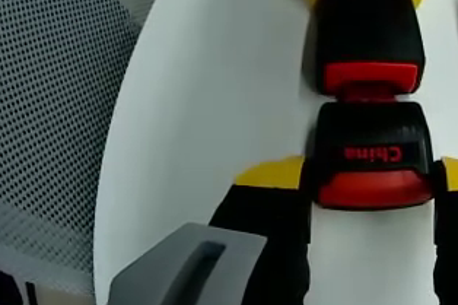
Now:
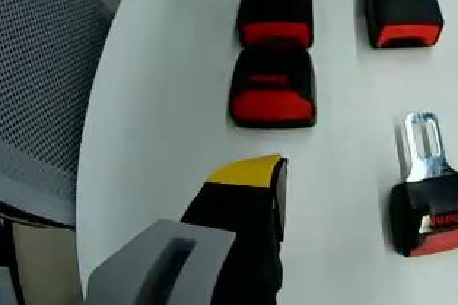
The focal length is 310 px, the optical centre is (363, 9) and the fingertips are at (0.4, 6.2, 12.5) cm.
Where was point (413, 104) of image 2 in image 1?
out of view
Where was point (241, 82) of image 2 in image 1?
[330, 155]
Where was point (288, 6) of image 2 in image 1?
[383, 38]
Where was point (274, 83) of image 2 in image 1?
[381, 160]
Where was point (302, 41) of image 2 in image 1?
[406, 85]
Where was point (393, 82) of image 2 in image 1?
out of view
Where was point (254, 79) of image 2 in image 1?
[351, 153]
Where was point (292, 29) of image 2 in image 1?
[395, 72]
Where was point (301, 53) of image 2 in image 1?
[412, 110]
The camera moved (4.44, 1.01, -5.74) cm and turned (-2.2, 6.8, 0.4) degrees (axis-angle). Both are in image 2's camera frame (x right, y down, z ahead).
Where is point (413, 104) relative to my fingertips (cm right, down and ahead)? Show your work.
Same point in image 1: out of view, so can't triangulate
Estimated depth ≈ 20.4 cm
Right of the camera ≈ 3.5 cm
Down from the camera ≈ 6.5 cm
Offset = (right, down, depth) − fingertips = (3.5, 6.5, 20.4) − (0.4, 6.2, 12.5) = (3.1, 0.3, 7.9) cm
Between the fingers? no
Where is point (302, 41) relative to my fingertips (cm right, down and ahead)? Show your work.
Same point in image 1: (406, 85)
Lens distortion: small
Corrected for the turn = (406, 85) rotated by (2.2, -6.8, -0.4) degrees = (369, 72)
Disparity in x = 369 − 302 = 67 px
Pixels from centre = 369 − 363 = 6 px
Depth = (focal length × move right − pixels from centre × move ahead) / disparity = (310 × 4.44 − 6 × (-5.74)) / 67 = (1376.4 − (-34.44)) / 67 = 1410.84 / 67 = 21.1 cm
Right of the camera = (x − centre x) × depth / focal length = (302 − 363) × 21.1 / 310 = -4.2 cm
Down from the camera = (y − centre y) × depth / focal length = (41 − 9) × 21.1 / 310 = 2.2 cm
Offset = (right, down, depth) − fingertips = (-4.2, 2.2, 21.1) − (0.4, 6.2, 12.5) = (-4.6, -4.0, 8.6) cm
Between the fingers? no
